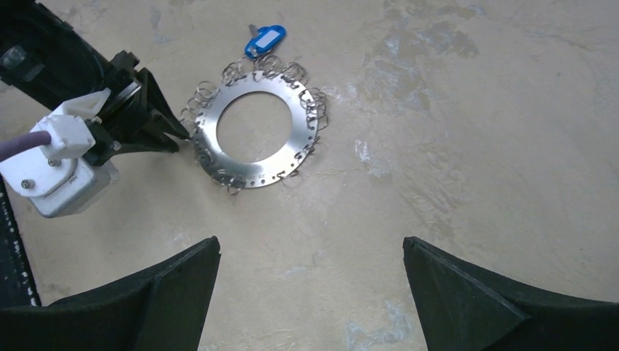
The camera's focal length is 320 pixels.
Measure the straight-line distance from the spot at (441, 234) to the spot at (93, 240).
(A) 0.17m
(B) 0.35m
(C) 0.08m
(B) 0.35m
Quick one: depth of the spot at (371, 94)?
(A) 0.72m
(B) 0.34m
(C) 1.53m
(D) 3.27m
(B) 0.34m
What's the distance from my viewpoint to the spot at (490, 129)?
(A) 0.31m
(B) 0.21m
(A) 0.31m
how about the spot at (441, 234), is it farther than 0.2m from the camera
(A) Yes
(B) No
(A) Yes
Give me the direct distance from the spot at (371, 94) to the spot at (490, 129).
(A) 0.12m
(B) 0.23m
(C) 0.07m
(A) 0.12m
